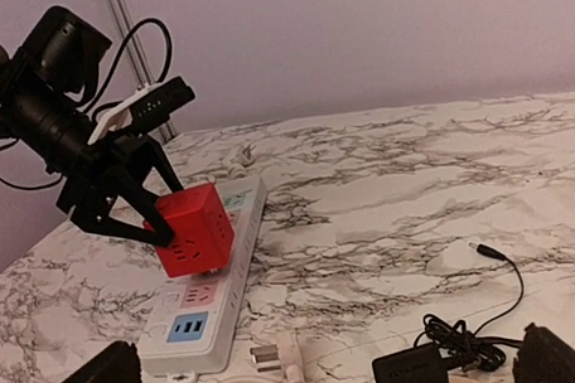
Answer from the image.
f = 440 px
When pixel columns are numbered from the right, which object has the smaller column index, the red cube-shaped plastic socket block at <198, 250> or the black square adapter?

the black square adapter

In image terms, which way, left or right, should the gripper shift to go from the black square adapter over to the red cube-shaped plastic socket block at <198, 250>?

left

Using a depth slice that isolates whichever of the black square adapter and the red cube-shaped plastic socket block at <198, 250> is nearer, would the slice contain the red cube-shaped plastic socket block at <198, 250>?

no

If a grayscale depth render shows close things white and distant things black, which would be blacker, the red cube-shaped plastic socket block at <198, 250> or the black square adapter?

the red cube-shaped plastic socket block

